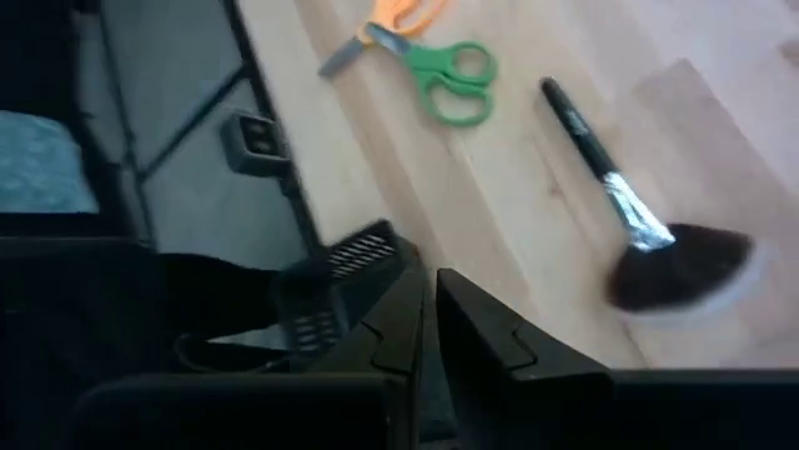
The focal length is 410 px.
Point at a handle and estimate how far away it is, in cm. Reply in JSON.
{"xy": [583, 138], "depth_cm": 23.6}
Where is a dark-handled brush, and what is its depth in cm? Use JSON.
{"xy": [681, 274], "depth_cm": 21.3}
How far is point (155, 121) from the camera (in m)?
2.09
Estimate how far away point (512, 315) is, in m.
0.08
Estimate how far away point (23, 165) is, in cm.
186.2
